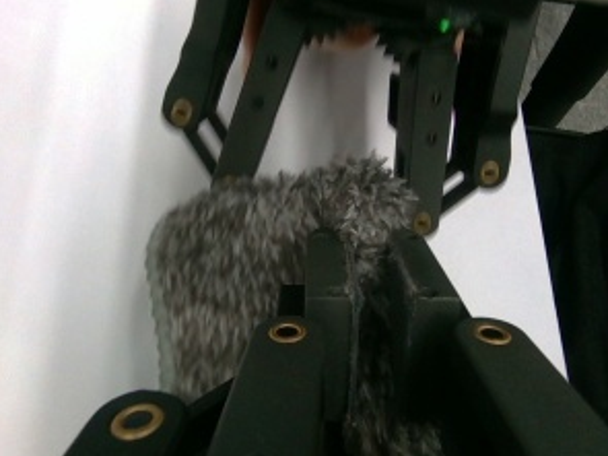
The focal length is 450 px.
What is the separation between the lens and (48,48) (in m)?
0.20

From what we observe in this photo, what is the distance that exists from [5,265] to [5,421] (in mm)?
56

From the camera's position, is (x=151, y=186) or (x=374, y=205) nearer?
(x=374, y=205)

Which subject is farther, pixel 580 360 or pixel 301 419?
pixel 580 360

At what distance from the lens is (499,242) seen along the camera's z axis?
0.19m

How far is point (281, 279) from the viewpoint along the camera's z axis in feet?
0.31

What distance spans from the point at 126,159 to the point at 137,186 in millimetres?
13

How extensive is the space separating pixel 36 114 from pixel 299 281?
15.8 cm

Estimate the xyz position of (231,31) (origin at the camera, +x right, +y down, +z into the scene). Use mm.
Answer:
(-18, -50, 114)

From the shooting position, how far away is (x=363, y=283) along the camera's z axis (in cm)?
9.3

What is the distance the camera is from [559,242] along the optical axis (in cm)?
29.8

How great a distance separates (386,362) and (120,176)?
144 mm

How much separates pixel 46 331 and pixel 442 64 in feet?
0.53

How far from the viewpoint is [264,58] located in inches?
4.34

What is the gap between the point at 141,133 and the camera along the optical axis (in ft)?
0.63

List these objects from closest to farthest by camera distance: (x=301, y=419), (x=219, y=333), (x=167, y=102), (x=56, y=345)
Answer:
(x=301, y=419)
(x=219, y=333)
(x=167, y=102)
(x=56, y=345)

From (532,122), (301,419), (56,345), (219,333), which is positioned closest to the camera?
(301,419)

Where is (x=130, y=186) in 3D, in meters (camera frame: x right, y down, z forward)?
(-0.071, -0.017, 0.185)

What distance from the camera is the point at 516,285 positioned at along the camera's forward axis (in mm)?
188

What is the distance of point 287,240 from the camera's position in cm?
9.8

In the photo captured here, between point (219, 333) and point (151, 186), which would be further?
point (151, 186)

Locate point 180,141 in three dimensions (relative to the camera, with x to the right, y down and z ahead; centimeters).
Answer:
(-5.3, -3.7, 19.3)

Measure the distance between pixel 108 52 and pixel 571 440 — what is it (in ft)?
0.72
